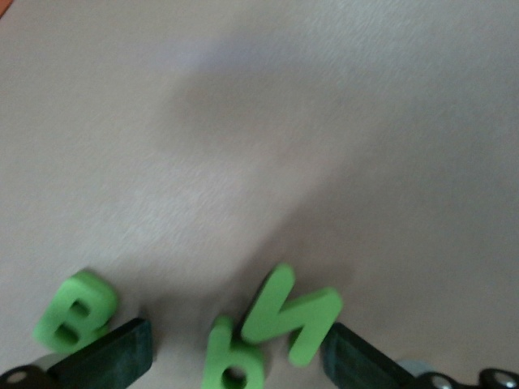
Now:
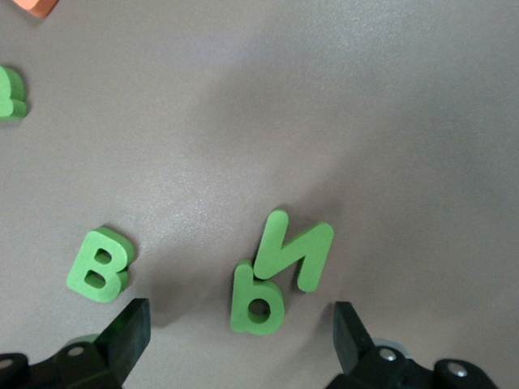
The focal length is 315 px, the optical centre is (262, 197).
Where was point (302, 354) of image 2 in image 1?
out of view
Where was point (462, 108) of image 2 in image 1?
[476, 154]
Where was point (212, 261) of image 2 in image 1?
[183, 317]
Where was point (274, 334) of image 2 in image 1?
out of view
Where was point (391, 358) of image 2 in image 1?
on the gripper
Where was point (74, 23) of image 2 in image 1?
[25, 36]
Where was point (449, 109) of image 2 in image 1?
[461, 156]
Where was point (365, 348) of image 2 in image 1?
on the gripper
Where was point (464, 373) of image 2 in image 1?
on the gripper
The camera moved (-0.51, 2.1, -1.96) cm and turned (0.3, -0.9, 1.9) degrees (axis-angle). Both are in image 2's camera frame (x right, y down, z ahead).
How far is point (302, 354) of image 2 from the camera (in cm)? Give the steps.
Same point in image 1: out of view, so can't triangulate
Depth ≈ 15.2 cm
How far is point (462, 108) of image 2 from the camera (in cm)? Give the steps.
Same point in image 1: (476, 154)
Lens distortion: small
Without the rotation = (476, 154) rotated by (-0.3, 0.9, -1.9) degrees = (482, 148)
Shift in y = 148 − 108 = 40 px
Pixels from centre = 148 − 197 = -49 px
Depth = (focal length × move down − pixels from centre × move ahead) ÷ shift = (315 × 2.1 − (-49) × (-1.96)) ÷ 40 = (661.5 − 96.04) ÷ 40 = 565.46 ÷ 40 = 14.1 cm
